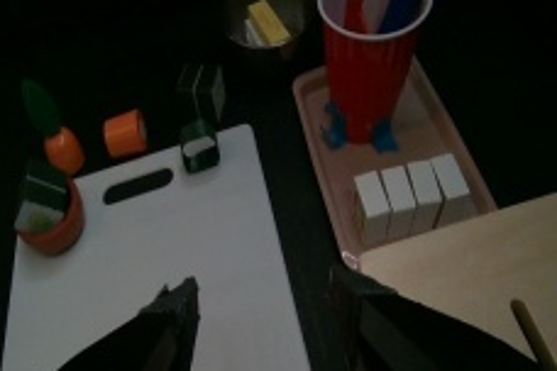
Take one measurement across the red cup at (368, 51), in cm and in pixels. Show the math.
Real span ~ 7.8 cm
Opposite edges: (326, 51), (414, 51)
Apparent span = 414 - 326 = 88 px
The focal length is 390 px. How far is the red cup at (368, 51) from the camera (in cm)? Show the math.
Distance from the camera = focal length * real span / apparent span = 390 * 7.8 / 88 = 34.6 cm
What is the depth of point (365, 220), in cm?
34.1
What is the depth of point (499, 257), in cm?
22.6
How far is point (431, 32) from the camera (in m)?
0.50
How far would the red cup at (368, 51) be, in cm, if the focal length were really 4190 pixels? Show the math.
Distance from the camera = focal length * real span / apparent span = 4190 * 7.8 / 88 = 371.4 cm
